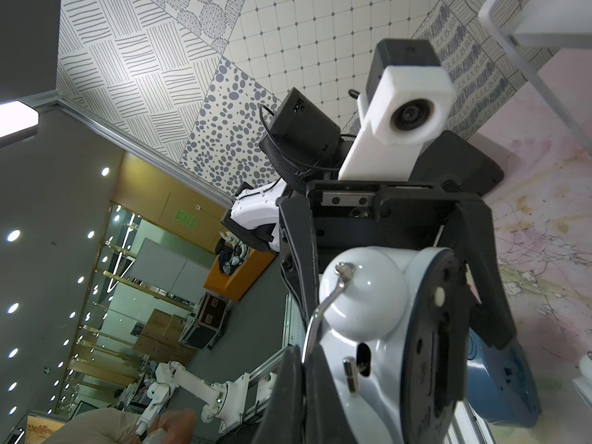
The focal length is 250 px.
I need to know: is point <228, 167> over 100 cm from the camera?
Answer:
No
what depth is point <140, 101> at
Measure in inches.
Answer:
25.6 in
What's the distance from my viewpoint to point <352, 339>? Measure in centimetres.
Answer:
9.7 cm
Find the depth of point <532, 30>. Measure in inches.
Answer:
5.7 in
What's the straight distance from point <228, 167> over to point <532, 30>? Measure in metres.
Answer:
0.694 m
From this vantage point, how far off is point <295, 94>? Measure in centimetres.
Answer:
21.4 cm
